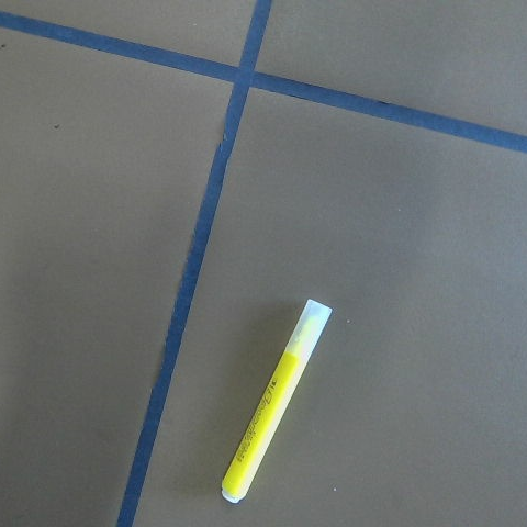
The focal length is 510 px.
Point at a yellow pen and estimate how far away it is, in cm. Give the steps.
Position in the image: (271, 406)
Endpoints: (228, 499), (320, 304)
Size in pixels = √((320 − 228)² + (499 − 304)²) = 216 px
Physical size ≈ 13.4 cm
Depth = focal length × physical size / size in pixels = 510 × 13.4 / 216 = 31.6 cm
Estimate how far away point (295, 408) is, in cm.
32.0
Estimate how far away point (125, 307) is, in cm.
32.7
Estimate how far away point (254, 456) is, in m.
0.313
